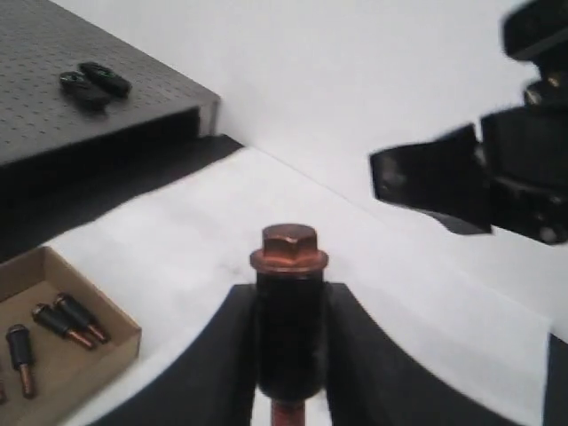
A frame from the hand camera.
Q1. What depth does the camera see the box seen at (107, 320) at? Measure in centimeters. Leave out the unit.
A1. 45

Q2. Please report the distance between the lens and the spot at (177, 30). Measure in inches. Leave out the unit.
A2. 33

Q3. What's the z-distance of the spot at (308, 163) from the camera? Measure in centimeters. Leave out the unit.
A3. 81

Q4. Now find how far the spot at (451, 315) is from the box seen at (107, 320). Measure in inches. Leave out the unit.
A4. 18

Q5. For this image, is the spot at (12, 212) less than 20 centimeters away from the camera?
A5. Nope.

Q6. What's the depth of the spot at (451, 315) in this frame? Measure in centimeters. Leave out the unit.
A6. 64

